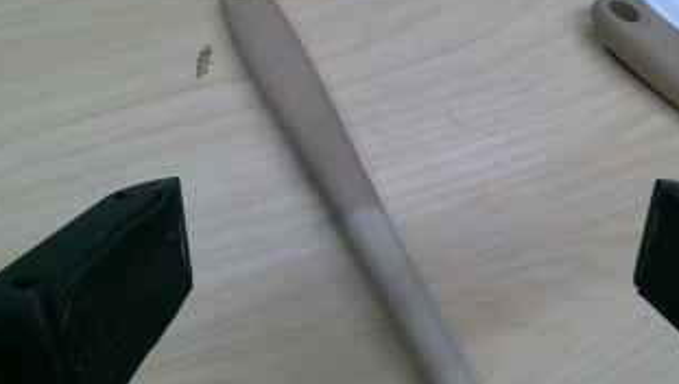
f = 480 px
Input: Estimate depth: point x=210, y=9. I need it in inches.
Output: 8.3
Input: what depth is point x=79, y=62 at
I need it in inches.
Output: 8.0
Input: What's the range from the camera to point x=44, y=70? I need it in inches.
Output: 8.0
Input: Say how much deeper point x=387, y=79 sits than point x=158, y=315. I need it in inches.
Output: 4.3
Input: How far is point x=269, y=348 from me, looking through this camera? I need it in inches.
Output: 6.4
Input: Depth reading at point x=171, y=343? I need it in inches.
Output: 6.4
